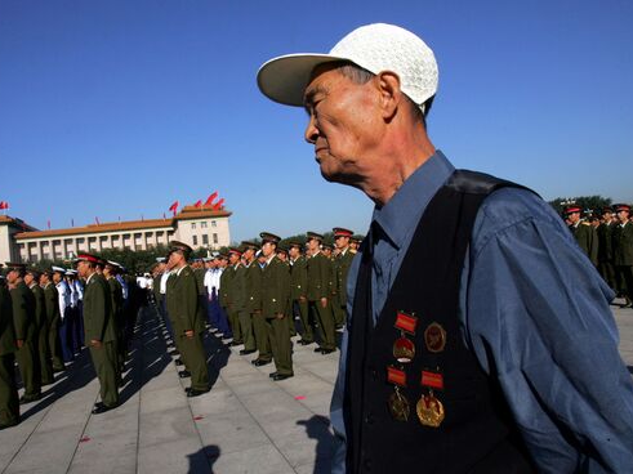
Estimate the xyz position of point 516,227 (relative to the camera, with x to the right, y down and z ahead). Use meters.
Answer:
(0.38, -0.02, 0.93)

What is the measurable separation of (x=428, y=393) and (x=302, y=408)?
18.6 ft

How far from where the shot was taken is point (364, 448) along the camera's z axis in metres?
1.19

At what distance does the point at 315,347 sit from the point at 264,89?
412 inches

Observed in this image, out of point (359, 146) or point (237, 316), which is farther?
point (237, 316)

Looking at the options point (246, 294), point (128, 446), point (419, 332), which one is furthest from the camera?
point (246, 294)

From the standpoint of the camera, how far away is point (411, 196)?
126 cm

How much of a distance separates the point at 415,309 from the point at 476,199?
26 centimetres

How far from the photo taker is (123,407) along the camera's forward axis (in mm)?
7455

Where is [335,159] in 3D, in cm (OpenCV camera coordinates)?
(5, -22, 134)

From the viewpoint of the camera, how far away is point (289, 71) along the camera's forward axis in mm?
1386

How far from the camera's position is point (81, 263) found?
29.2 ft

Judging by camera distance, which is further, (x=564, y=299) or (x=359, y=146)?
(x=359, y=146)

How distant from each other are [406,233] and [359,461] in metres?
0.59

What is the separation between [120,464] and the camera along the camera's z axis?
505 cm

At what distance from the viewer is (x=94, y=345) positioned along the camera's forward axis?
7.44 m

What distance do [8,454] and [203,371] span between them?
9.54 feet

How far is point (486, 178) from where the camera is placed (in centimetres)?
108

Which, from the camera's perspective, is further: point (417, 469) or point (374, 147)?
point (374, 147)

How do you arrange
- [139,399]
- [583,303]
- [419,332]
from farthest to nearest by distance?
[139,399], [419,332], [583,303]

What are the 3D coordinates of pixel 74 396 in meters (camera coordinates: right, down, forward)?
(-4.38, 2.87, 8.58)

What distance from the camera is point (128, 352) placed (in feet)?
43.9

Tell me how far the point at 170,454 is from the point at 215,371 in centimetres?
454
